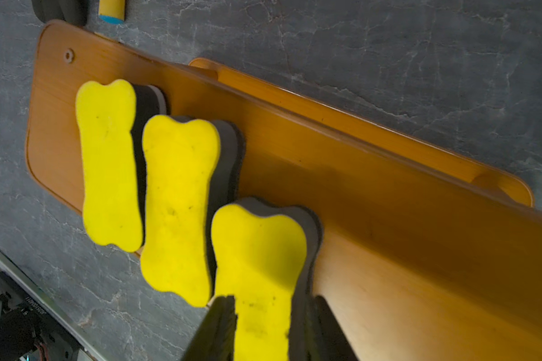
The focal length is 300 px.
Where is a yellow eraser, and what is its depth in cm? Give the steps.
Position in the image: (189, 149)
Endpoints: (177, 294), (194, 120)
Size in the image = sqrt((194 - 177)^2 + (294 - 120)^2) = 175 px
Actual size: about 6.9 cm
Distance from the camera = focal length * actual size / size in the image = 300 * 6.9 / 175 = 11.8 cm
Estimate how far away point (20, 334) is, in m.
0.431
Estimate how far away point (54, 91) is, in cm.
18.0
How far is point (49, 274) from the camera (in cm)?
44.3
